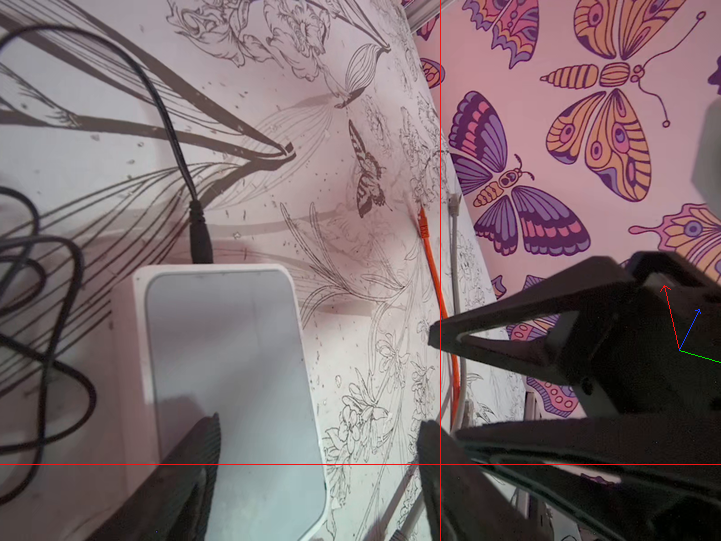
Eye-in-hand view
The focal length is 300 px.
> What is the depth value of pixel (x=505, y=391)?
51 centimetres
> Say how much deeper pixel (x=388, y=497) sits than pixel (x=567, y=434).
10 centimetres
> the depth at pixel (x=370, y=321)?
23 centimetres
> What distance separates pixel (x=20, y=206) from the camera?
8 centimetres
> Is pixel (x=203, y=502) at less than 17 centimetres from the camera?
Yes
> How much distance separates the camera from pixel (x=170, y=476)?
6 centimetres
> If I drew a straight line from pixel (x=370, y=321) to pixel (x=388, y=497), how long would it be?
11 centimetres
